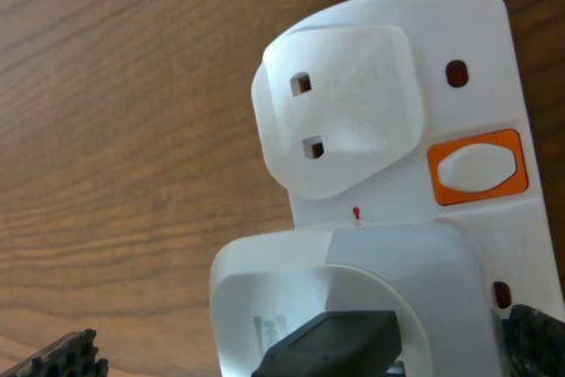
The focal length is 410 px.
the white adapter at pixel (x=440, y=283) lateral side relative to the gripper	right
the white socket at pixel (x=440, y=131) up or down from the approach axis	up
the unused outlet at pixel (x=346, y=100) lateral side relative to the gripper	right
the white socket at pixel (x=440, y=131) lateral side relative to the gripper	right
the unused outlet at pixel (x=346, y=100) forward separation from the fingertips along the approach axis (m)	0.04
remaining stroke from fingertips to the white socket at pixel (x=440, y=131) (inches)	1
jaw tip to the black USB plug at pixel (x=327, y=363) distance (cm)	4
